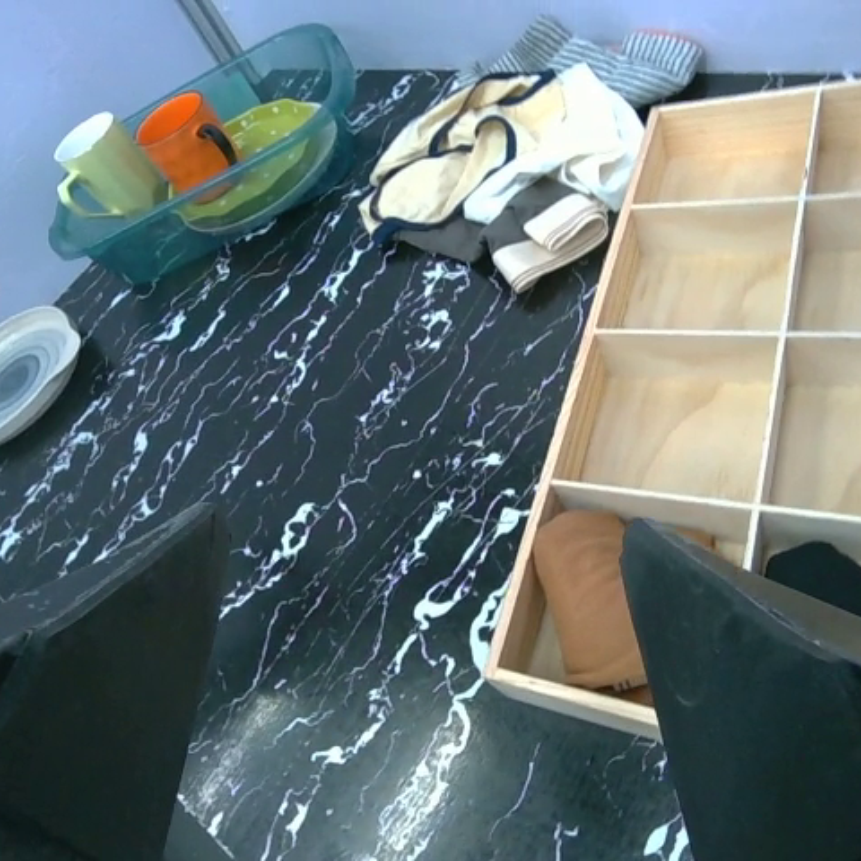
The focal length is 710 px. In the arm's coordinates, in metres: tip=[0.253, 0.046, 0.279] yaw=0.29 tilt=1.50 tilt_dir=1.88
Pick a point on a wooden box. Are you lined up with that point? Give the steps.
Wooden box: at (782, 377)
Spot straight below the gripper: (611, 768)
Error right in the picture ≈ 0.132 m
Error up in the picture ≈ 0.185 m
Picture right, in the arm's axes = (cos(yaw), sin(yaw)) = (cos(0.29), sin(0.29)) = (0.958, 0.286)
Picture up, in the arm's axes = (-sin(yaw), cos(yaw)) = (-0.286, 0.958)
Move = error right × picture right + error up × picture up = 0.132 × (0.958, 0.286) + 0.185 × (-0.286, 0.958) = (0.074, 0.215) m
New position = tip + move = (0.253, 0.046) + (0.074, 0.215) = (0.327, 0.261) m
Distance to move = √(0.074² + 0.215²) = 0.227 m
Lined up (within 0.02 m)? 0.227 ≥ 0.02, so no
